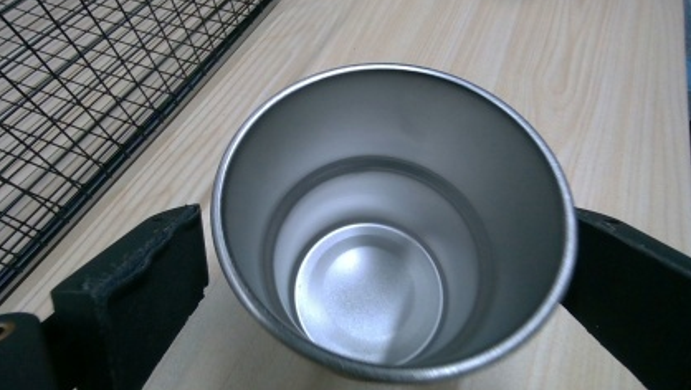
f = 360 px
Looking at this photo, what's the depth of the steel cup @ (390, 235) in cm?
about 13.7 cm
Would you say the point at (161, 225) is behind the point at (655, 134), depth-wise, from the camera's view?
no
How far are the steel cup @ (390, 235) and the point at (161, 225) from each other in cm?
about 8.4 cm
